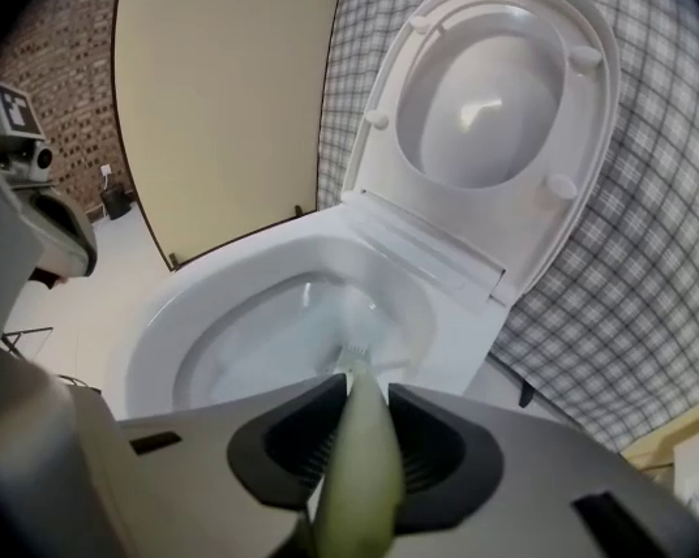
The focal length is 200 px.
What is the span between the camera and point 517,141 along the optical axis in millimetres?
192

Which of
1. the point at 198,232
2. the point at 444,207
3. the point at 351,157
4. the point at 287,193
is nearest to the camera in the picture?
the point at 444,207

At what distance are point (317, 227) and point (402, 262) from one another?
0.531ft

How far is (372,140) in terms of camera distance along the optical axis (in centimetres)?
31.9

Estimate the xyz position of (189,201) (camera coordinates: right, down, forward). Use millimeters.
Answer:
(-695, -335, 701)

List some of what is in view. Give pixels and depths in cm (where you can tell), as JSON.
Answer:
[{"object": "bowl", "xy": [211, 331], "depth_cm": 28.4}, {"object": "handle", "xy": [357, 486]}]

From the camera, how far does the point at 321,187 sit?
1080mm

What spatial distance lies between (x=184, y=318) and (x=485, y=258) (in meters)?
0.430

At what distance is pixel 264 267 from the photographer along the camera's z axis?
30.2cm

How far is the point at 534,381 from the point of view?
468mm

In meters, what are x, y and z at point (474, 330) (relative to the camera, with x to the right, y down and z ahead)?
(0.155, 0.065, 0.214)

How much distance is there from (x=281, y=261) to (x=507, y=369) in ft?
2.774

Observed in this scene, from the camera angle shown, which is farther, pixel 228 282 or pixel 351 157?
pixel 351 157

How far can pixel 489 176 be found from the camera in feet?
0.784

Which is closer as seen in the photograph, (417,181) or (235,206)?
(417,181)

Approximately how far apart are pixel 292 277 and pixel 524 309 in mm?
621

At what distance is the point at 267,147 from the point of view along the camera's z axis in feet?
2.669

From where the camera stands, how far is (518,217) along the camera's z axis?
0.652 feet
